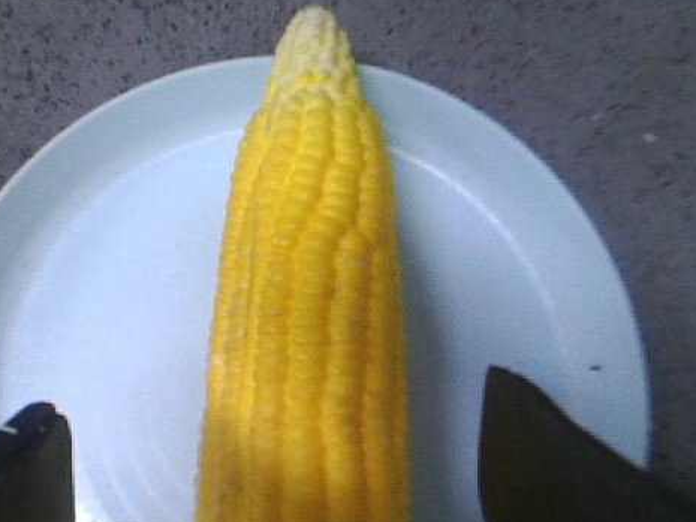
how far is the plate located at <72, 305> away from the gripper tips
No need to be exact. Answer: Around 4 in, I'd say.
